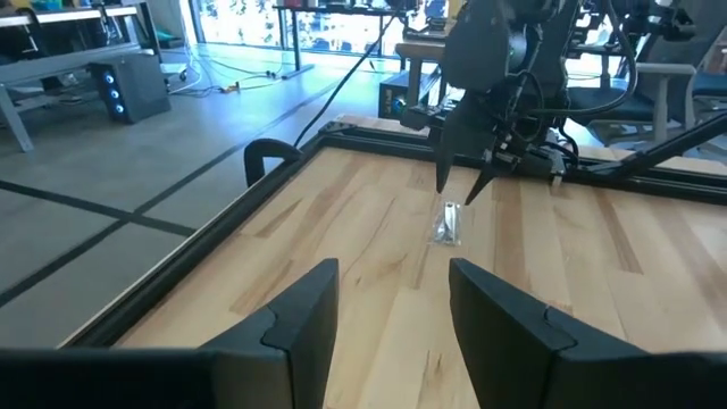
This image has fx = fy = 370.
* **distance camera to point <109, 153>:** 2.7 m
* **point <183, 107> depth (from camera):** 3.6 m
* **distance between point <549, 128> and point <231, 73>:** 4.6 m
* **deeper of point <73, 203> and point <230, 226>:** Point <73, 203>
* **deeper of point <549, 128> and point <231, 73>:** Point <231, 73>
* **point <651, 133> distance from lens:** 1.8 m
